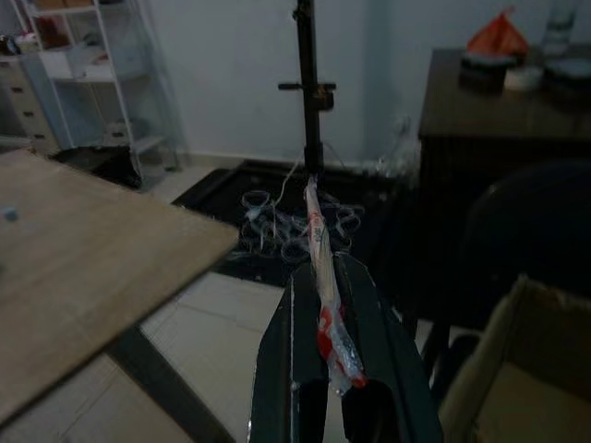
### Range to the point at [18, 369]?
28.5 cm.

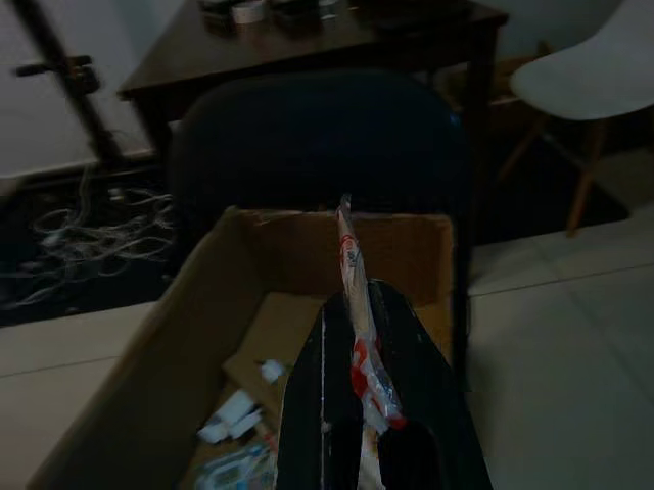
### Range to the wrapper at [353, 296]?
8.4 cm.

